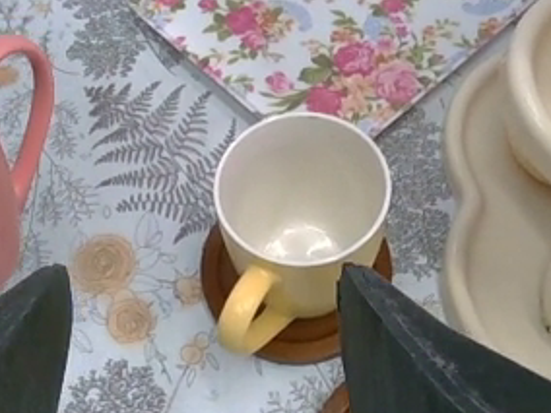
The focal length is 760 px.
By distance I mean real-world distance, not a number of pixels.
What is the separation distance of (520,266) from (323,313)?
0.386ft

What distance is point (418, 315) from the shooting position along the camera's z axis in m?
0.117

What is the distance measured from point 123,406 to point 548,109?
26.5 centimetres

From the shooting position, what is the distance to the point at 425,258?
45.2 cm

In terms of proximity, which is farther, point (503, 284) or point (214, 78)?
point (214, 78)

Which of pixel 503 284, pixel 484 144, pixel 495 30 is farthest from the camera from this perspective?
pixel 495 30

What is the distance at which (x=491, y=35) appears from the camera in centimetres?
52.2

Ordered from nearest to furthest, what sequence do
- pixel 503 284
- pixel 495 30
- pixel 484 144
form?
pixel 503 284
pixel 484 144
pixel 495 30

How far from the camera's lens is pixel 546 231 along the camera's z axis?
44.9 cm

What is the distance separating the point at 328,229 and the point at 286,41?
6.49 inches

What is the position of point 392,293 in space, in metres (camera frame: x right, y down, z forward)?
(0.019, 0.014, 0.127)

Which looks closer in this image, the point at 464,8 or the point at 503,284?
the point at 503,284

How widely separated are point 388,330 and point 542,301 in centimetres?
33.5

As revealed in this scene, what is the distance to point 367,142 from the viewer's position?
1.181ft

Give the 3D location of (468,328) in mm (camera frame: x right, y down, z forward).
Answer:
(101, 64, 415)

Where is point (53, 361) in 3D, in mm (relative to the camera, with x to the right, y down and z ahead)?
(-38, 27, 129)

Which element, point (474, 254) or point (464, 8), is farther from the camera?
point (464, 8)

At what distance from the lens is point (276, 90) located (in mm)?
512

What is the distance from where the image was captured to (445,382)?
90 mm

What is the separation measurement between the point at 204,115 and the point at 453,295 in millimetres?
199

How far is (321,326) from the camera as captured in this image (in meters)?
0.423

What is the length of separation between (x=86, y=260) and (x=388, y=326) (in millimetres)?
375

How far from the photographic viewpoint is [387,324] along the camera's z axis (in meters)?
0.112
